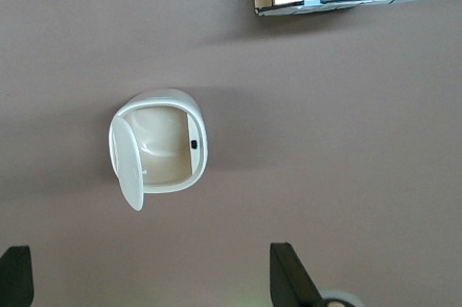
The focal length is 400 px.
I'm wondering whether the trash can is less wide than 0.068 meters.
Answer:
nope
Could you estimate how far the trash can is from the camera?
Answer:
~0.651 meters
